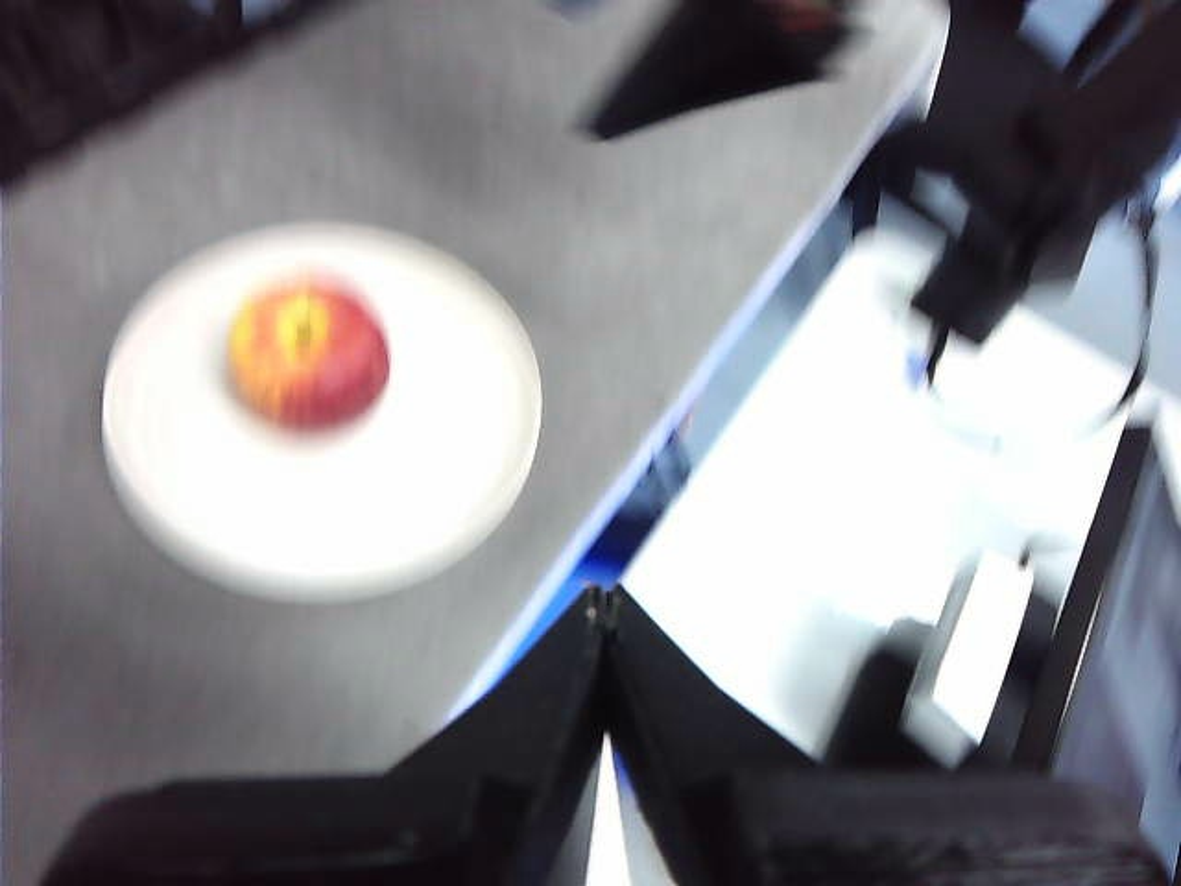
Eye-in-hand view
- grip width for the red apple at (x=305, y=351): 7.5 centimeters
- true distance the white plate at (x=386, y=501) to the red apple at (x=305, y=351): 8.3 centimeters
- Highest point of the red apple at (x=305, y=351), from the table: 3.4 centimeters
